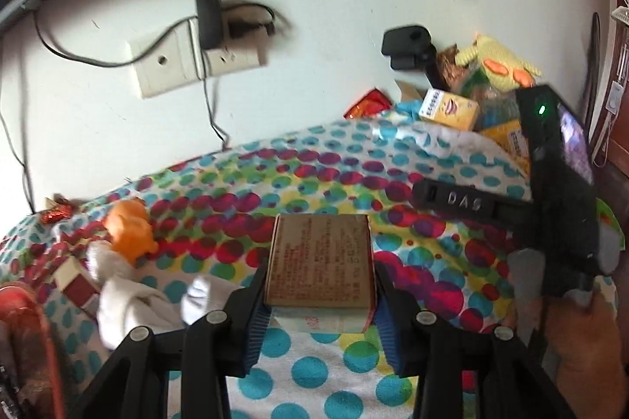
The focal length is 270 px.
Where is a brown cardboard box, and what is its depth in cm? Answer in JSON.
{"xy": [321, 262], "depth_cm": 10.4}
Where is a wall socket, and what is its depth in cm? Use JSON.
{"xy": [195, 62], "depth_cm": 29.8}
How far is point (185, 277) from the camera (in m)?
0.222
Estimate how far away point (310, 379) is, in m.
0.154
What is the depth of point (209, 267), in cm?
23.1
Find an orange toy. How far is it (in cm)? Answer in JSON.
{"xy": [130, 228], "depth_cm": 21.4}
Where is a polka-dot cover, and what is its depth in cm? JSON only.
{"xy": [326, 373], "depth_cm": 15.6}
